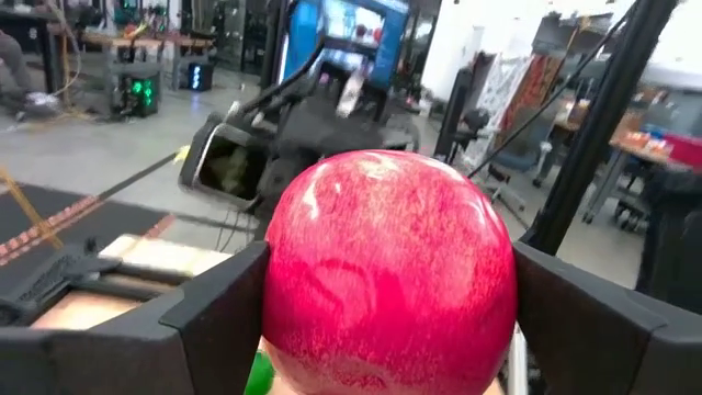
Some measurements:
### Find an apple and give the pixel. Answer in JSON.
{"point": [391, 272]}

